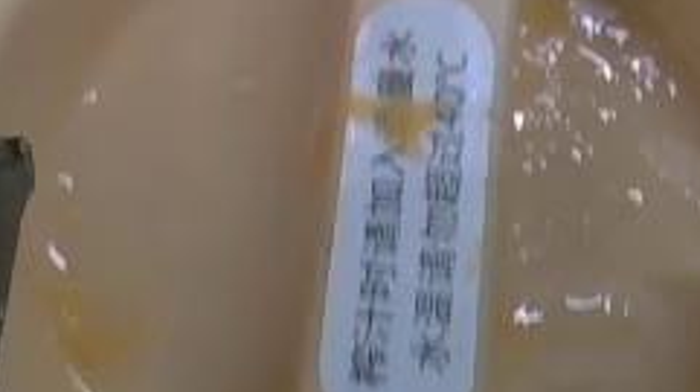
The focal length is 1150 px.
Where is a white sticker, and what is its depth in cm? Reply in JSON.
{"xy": [413, 172], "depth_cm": 9.3}
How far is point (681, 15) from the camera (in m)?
0.11
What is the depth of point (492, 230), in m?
0.09
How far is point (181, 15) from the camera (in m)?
0.11
